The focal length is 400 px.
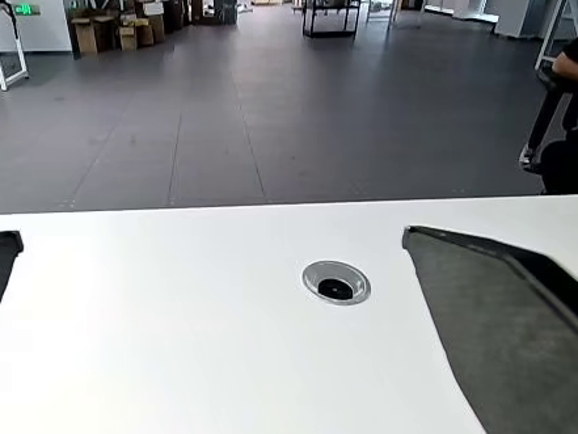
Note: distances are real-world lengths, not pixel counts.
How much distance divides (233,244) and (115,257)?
0.129 meters

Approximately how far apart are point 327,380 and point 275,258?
158mm

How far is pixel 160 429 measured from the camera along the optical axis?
245 millimetres

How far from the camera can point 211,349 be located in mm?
308

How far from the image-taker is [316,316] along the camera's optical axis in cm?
35.0

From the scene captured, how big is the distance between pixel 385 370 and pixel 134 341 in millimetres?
199

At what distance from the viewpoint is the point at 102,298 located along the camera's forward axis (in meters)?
0.351

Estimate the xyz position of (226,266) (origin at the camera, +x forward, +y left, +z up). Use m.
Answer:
(0.406, 0.066, -0.052)

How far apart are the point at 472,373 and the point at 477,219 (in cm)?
48.2

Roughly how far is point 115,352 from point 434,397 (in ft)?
0.785

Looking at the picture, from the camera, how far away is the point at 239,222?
19.10 inches

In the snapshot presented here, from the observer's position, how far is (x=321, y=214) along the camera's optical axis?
1.678 feet

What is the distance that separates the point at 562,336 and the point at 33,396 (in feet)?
1.031

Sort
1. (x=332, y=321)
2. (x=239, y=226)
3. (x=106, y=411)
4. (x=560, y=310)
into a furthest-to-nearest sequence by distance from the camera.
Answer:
(x=239, y=226) > (x=332, y=321) > (x=106, y=411) > (x=560, y=310)

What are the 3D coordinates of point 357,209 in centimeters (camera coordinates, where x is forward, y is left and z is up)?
(52.8, -8.7, 1.0)

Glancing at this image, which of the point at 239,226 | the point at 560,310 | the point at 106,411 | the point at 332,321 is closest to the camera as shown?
the point at 560,310

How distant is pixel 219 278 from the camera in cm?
38.8

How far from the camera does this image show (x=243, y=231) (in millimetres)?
467

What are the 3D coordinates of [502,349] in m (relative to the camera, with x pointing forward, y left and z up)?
(0.070, -0.035, -0.022)

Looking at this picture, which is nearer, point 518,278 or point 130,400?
point 518,278

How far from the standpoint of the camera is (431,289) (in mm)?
94

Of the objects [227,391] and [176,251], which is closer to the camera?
[227,391]
